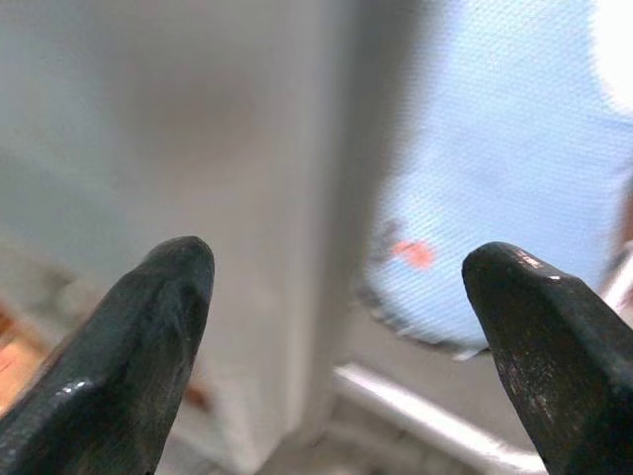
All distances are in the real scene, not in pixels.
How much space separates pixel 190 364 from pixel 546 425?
70mm

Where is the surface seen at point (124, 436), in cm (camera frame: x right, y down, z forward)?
(-3.0, 3.1, 6.1)

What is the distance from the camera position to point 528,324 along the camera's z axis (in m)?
0.07

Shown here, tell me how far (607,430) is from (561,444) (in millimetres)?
12

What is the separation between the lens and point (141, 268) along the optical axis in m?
0.08

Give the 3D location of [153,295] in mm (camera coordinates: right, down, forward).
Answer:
(-28, 11, 69)

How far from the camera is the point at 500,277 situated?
0.09m

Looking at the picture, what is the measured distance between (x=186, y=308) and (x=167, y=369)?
0.01 metres

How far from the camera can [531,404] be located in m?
0.07

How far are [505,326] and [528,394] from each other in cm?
1.4

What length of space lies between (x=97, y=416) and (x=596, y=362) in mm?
72

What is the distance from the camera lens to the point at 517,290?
7.8 cm

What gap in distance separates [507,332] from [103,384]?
0.245ft

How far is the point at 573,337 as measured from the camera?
63 millimetres

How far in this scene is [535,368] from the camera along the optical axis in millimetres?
74

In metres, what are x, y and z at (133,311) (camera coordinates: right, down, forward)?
(-0.030, 0.013, 0.065)

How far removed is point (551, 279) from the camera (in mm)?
75

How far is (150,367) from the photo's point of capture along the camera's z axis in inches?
2.57
